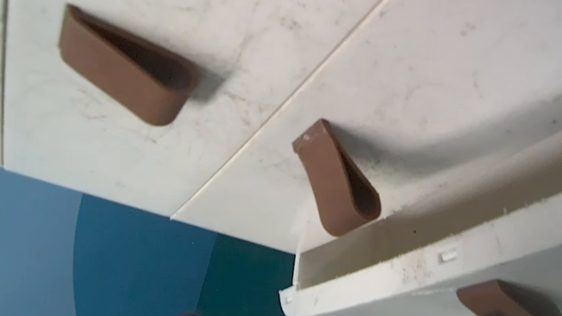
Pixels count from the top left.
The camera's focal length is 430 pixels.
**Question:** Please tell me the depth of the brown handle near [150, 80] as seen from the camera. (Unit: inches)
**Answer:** 4.4

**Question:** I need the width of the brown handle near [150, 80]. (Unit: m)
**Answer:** 0.017

